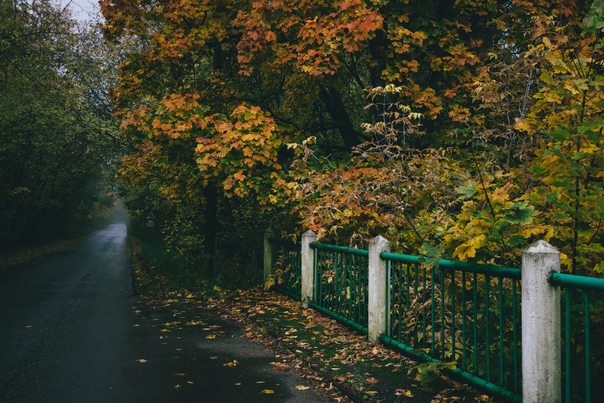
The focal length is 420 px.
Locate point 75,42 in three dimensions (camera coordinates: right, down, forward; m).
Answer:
(-7.54, -5.31, 13.95)

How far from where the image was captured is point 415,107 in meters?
8.76

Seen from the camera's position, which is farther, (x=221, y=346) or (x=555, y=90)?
(x=221, y=346)

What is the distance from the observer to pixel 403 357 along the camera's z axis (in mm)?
5074

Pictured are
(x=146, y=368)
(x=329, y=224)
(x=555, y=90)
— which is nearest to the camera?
(x=555, y=90)

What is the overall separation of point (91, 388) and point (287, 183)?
4905mm

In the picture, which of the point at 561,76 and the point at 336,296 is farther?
the point at 336,296

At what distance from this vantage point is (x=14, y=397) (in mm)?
4160

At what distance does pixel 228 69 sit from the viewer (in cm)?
1196

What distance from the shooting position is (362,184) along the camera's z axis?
279 inches

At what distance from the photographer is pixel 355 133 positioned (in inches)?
420

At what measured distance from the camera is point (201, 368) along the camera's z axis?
498 centimetres

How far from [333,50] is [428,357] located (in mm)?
5576

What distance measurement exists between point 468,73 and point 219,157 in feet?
17.3

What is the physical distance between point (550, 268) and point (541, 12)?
22.4ft

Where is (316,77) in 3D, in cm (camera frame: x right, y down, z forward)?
(31, -262, 885)

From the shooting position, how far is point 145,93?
9.58m

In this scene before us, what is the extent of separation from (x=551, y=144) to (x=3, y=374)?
6.24 m

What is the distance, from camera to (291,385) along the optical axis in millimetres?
4457

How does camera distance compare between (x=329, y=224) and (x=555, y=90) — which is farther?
(x=329, y=224)

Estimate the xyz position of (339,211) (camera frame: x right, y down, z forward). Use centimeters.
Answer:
(56, 14, 622)

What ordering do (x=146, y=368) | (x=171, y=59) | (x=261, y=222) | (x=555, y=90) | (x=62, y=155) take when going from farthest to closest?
1. (x=62, y=155)
2. (x=261, y=222)
3. (x=171, y=59)
4. (x=146, y=368)
5. (x=555, y=90)

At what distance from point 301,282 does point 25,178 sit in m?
26.9
